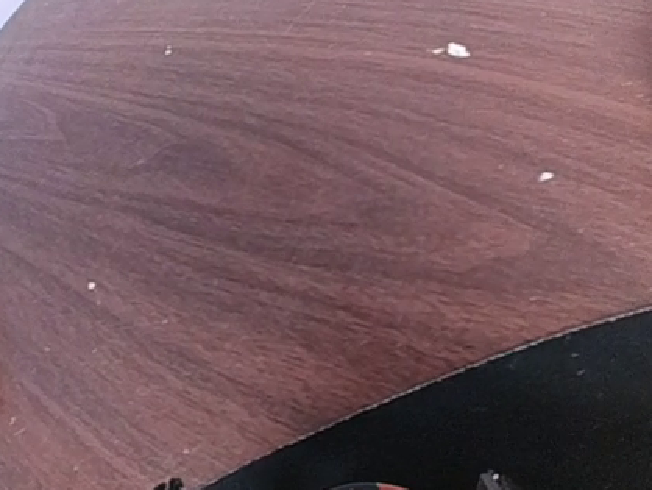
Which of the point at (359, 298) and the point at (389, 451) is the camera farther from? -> The point at (359, 298)
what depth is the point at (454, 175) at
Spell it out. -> Fourteen centimetres
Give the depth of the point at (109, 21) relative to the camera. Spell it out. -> Twenty-five centimetres
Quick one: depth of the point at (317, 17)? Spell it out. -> Nineteen centimetres
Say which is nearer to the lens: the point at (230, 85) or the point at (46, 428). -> The point at (46, 428)
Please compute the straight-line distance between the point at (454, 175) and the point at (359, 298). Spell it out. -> Four centimetres
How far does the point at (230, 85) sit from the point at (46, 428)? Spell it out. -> Fourteen centimetres
